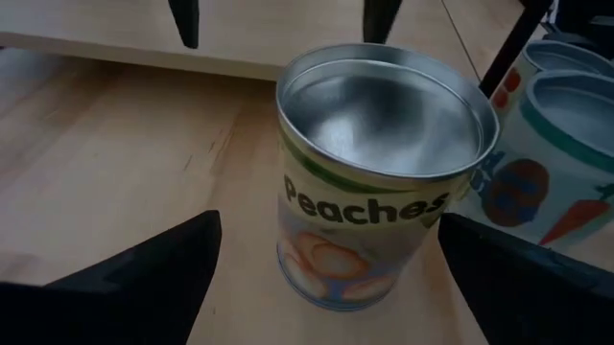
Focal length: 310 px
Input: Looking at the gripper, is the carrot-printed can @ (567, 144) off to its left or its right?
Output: right
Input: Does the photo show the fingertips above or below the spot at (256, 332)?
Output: above
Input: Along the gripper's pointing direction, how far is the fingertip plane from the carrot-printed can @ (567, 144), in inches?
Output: about 0.6 inches
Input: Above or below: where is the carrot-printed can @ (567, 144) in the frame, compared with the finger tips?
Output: above
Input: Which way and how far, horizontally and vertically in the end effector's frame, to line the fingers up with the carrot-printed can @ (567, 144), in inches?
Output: right: 3.4 inches, up: 1.1 inches
